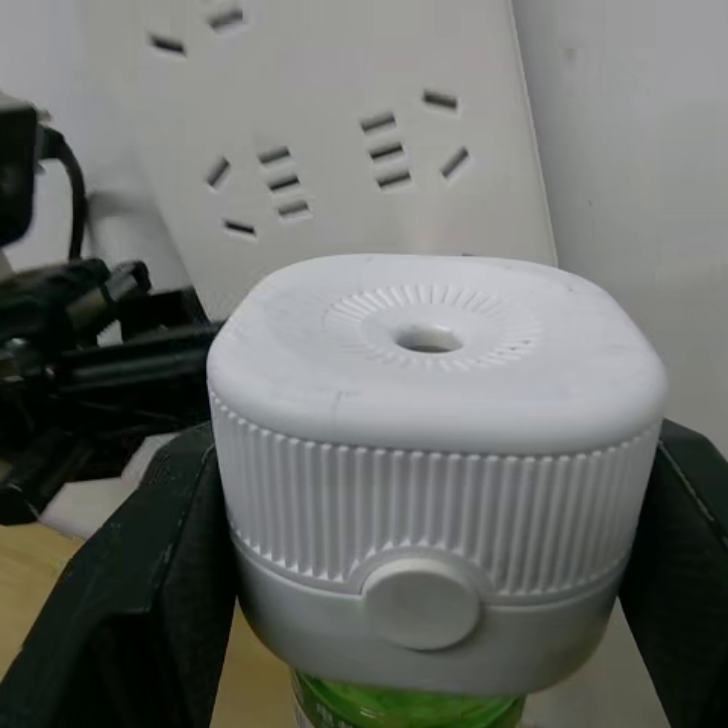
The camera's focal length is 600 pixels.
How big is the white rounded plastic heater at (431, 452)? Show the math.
True span ≈ 6.5 cm
Endpoints: (412, 687), (447, 258)
Span in the image = √((447 - 412)² + (687 - 258)²) = 430 px
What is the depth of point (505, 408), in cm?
6.1
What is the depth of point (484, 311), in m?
0.09
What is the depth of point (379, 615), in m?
0.07
